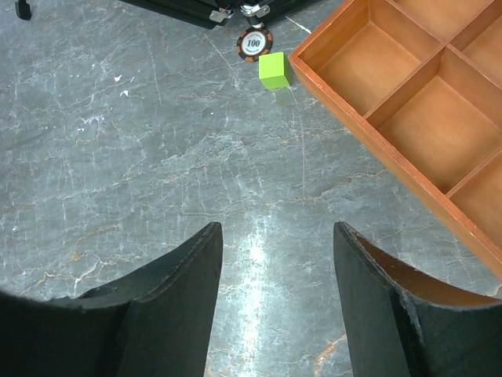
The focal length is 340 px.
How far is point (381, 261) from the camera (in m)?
0.096
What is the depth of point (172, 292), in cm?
8.0
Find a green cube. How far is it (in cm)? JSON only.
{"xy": [274, 66], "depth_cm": 32.1}
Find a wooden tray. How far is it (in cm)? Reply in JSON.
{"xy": [466, 84], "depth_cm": 27.2}
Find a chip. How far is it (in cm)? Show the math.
Pixel: (256, 39)
Edge pixels: (238, 54), (270, 32)
Apparent span = sqrt((270 - 238)**2 + (54 - 32)**2) = 39 px
Real span ~ 4.0 cm
Distance = focal length * real span / apparent span = 340 * 4.0 / 39 = 34.9 cm
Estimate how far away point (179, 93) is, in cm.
37.8
